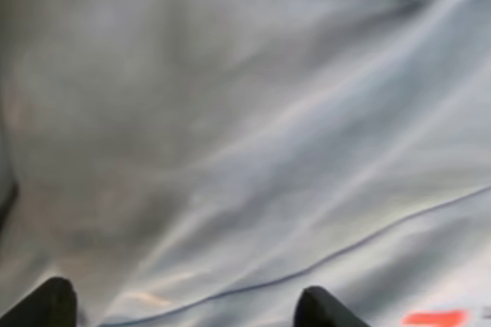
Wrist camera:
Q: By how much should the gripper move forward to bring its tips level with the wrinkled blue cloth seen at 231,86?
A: about 2.8 inches
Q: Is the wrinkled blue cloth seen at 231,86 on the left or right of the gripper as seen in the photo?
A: right
